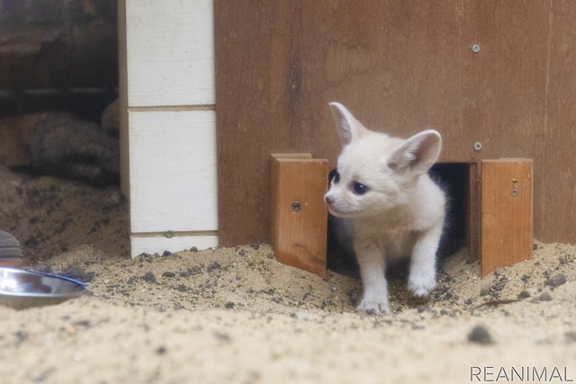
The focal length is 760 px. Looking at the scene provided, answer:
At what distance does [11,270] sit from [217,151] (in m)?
1.42

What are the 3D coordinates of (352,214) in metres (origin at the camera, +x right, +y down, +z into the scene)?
(0.32, 0.11, 3.73)

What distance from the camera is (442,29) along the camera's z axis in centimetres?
401

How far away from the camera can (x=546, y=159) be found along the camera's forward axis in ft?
13.3

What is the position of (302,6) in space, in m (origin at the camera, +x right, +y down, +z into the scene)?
(0.08, -0.98, 3.99)

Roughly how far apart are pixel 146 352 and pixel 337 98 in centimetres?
234

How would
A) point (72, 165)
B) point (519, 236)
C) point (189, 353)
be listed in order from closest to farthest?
1. point (189, 353)
2. point (519, 236)
3. point (72, 165)

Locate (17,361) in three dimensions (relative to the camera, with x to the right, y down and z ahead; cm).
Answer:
(-74, 46, 206)

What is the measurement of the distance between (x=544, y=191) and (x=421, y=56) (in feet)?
3.24

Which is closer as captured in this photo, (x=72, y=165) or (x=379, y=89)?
(x=379, y=89)

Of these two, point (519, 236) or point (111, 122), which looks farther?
point (111, 122)

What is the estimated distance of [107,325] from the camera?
2332 mm

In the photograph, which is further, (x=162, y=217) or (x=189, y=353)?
(x=162, y=217)

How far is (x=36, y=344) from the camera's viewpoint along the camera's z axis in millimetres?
2174

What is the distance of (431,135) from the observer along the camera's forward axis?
11.5ft

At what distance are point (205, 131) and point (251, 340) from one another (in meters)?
2.06

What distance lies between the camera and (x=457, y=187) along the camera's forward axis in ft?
15.8

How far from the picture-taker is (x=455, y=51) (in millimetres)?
4020

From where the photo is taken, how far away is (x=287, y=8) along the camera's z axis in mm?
3996

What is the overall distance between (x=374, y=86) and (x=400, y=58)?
20 cm

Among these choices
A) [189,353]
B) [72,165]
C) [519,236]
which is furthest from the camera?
[72,165]

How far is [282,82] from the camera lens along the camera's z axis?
4035 mm

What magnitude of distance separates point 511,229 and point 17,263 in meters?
2.40
